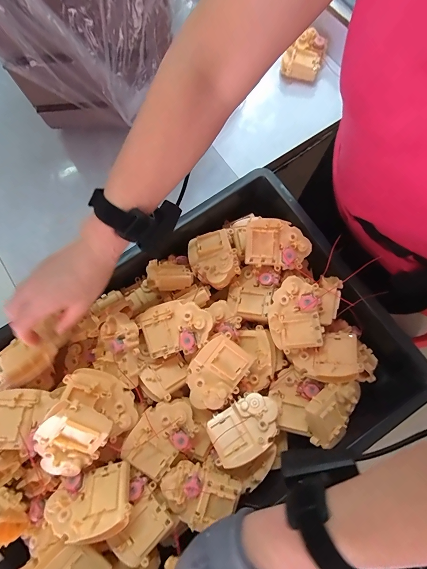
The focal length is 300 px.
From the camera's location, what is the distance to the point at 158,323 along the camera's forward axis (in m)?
0.41

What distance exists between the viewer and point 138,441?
379mm

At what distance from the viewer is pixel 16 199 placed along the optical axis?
1.849ft

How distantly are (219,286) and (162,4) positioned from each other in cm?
32.3

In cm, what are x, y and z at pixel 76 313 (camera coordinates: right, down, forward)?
(-16.2, 3.4, 35.8)

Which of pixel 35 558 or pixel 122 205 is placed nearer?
pixel 122 205

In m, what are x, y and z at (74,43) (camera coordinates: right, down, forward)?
(-0.165, -0.288, 0.361)

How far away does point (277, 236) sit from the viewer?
0.45 metres

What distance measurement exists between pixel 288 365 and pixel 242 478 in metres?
0.16

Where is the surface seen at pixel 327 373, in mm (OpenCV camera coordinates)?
(149, 117, 398)

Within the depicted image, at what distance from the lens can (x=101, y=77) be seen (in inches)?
15.67

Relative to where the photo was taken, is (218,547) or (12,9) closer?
(218,547)

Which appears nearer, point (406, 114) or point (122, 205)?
point (406, 114)

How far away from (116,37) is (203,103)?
14.8 cm

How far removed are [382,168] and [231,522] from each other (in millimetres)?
342

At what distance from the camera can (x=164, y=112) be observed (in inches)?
10.94

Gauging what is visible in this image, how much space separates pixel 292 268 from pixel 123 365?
27.5 centimetres

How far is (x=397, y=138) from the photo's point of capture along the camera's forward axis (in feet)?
0.80

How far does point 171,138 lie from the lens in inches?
11.36

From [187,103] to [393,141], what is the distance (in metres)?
0.18

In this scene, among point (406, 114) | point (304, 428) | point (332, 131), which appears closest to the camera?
point (406, 114)

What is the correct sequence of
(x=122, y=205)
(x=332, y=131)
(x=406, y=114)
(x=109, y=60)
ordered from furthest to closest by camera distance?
(x=332, y=131) > (x=109, y=60) > (x=122, y=205) > (x=406, y=114)

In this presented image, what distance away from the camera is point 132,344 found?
0.40 meters
